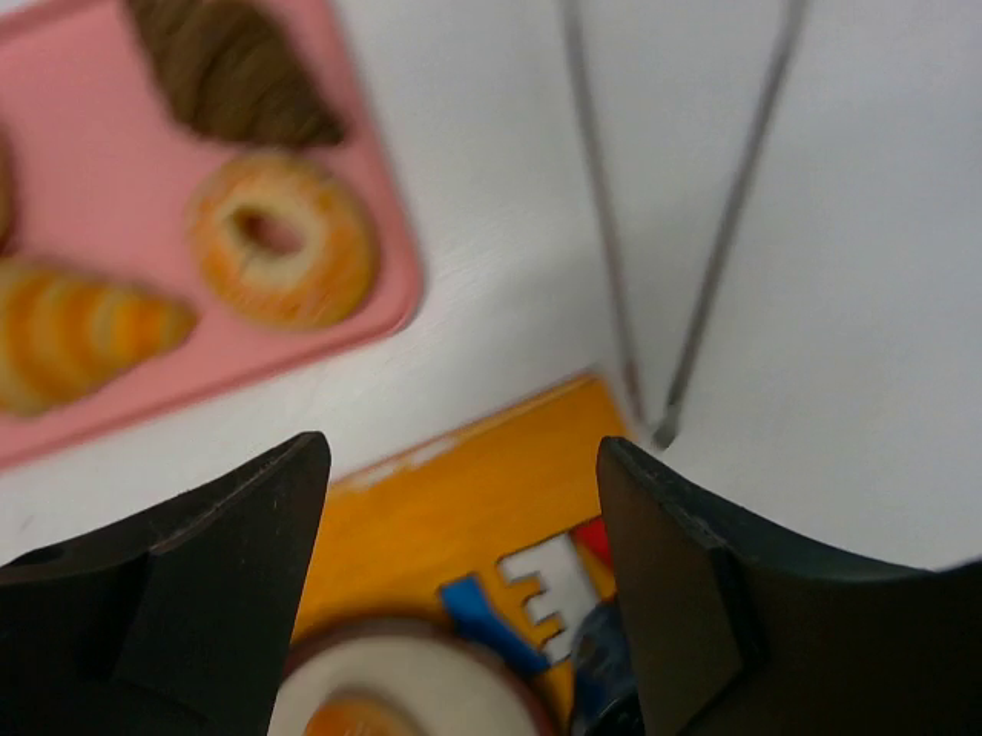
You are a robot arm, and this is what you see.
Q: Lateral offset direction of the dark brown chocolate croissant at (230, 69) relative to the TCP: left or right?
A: Left
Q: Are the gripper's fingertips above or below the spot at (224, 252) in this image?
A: Below
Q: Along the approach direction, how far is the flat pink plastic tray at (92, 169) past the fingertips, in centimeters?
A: ~20.6 cm
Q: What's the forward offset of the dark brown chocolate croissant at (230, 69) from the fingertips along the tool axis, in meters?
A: ~0.195 m
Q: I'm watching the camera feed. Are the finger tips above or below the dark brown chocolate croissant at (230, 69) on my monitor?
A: Below
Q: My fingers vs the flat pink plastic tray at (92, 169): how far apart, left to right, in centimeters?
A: Left: 20.6 cm
